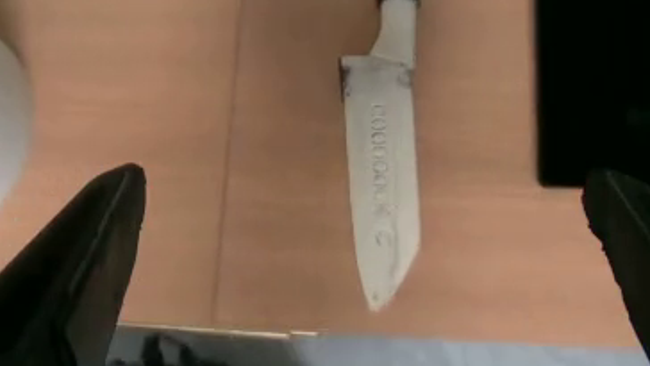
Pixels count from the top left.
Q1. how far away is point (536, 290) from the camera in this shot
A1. I'd estimate 13.5 inches.

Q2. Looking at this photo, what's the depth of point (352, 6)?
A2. Maybe 15.6 inches.

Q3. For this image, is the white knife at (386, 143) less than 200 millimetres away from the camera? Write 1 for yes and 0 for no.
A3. 0

